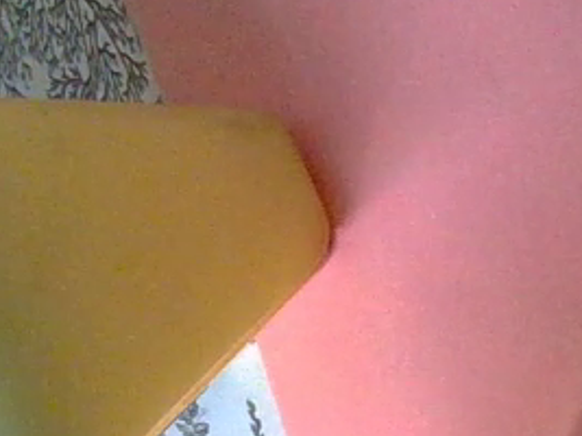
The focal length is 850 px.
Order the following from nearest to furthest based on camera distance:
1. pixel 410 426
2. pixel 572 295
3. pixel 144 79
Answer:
1. pixel 572 295
2. pixel 410 426
3. pixel 144 79

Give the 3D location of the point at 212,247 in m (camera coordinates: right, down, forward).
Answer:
(-0.007, 0.003, 0.076)

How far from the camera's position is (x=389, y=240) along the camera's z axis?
0.083 m

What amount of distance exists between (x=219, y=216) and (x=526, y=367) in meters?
0.030

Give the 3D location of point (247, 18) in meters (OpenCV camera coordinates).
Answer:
(-0.004, -0.020, 0.091)

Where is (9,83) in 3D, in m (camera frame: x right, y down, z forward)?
(-0.043, -0.020, 0.147)

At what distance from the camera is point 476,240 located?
0.073 metres

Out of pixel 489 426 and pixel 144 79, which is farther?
pixel 144 79

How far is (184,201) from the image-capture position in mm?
76

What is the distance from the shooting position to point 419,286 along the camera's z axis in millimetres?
81

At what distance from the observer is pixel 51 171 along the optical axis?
70 mm

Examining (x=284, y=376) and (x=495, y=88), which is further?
(x=284, y=376)

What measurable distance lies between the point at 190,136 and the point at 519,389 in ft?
0.120

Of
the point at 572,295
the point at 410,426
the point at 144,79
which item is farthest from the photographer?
the point at 144,79

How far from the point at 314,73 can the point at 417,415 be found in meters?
0.036

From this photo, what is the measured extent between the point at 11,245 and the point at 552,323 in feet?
0.138

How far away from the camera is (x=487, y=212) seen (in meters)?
0.072

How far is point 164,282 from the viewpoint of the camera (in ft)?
0.239

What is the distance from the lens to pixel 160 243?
0.242ft

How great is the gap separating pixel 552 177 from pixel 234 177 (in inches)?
1.15

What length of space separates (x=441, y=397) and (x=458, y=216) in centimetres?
2.0

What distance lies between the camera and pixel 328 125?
0.280 ft

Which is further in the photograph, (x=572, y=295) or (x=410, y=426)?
(x=410, y=426)
